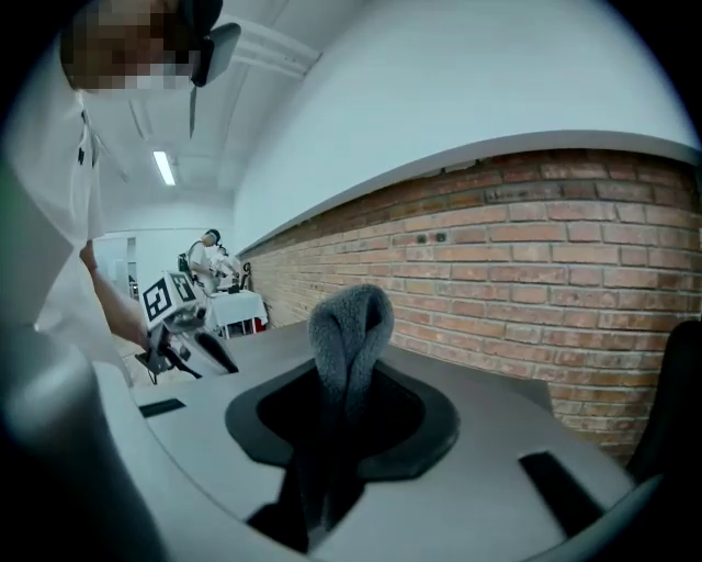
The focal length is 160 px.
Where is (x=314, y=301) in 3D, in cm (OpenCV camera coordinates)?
(-25.9, 17.0, 118.5)

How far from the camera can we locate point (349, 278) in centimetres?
89.2

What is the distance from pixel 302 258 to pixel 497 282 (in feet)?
3.972

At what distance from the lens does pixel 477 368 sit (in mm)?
449

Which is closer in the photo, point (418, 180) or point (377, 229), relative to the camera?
point (418, 180)

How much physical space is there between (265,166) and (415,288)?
196.3 centimetres

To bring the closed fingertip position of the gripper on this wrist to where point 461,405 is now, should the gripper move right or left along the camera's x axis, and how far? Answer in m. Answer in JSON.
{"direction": "right", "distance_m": 0.299}

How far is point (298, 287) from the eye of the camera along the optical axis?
4.463ft

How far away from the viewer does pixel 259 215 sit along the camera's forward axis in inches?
66.90

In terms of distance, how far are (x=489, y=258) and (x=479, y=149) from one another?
0.325 m

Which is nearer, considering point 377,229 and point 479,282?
point 479,282

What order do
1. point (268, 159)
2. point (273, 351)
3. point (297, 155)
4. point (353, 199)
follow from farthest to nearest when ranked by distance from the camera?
point (268, 159), point (297, 155), point (353, 199), point (273, 351)

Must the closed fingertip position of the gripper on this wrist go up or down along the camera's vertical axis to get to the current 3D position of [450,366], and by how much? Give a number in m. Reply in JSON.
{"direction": "down", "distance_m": 0.261}

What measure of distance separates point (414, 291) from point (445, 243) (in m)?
0.218

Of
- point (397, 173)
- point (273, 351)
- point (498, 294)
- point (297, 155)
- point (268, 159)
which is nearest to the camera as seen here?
point (498, 294)

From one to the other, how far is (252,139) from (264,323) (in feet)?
9.221

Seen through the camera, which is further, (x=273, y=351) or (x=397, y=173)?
(x=273, y=351)

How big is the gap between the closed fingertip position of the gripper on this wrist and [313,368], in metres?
0.027

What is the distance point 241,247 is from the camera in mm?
2633

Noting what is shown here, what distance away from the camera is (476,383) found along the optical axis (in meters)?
0.384

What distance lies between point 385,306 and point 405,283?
593mm

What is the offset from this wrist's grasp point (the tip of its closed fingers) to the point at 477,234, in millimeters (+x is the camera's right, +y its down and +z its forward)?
(416, -193, 339)

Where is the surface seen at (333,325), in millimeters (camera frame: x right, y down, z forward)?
(-9, 26, 89)

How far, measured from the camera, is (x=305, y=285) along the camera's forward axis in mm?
1270

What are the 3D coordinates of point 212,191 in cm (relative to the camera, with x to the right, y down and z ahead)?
(-322.5, -202.8, 296.4)

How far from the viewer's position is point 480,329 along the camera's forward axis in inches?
17.69

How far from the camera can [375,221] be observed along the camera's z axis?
29.02 inches
